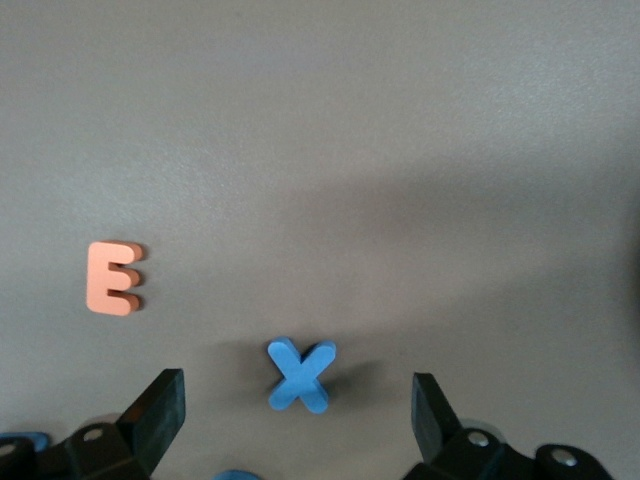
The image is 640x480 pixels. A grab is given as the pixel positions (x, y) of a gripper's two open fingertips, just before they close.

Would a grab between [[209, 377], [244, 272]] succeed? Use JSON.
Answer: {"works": false, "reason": "misses"}

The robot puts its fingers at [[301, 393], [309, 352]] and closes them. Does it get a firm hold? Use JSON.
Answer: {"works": false, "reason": "too_narrow"}

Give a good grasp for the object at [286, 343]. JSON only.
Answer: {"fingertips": [[229, 360], [370, 379]]}

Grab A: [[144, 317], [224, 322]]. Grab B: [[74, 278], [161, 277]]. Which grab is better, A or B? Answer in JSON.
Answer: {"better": "B", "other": "misses"}

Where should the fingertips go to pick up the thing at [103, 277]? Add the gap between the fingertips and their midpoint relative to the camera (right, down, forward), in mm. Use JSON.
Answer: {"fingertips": [[70, 269], [164, 282]], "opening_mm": 44, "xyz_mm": [-92, 14, 172]}

